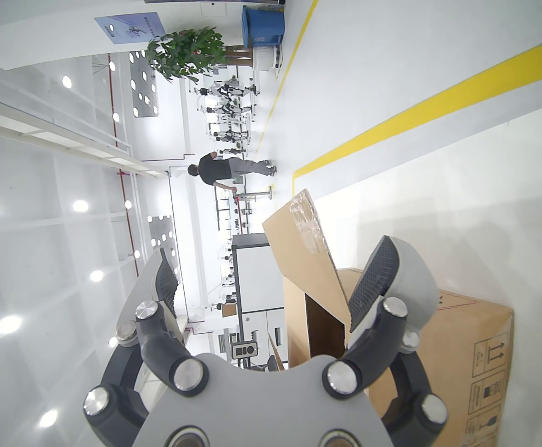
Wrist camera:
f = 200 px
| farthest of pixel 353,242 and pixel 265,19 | Pixel 265,19. |
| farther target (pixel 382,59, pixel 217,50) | Pixel 217,50. |
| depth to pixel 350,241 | 0.49 meters. |
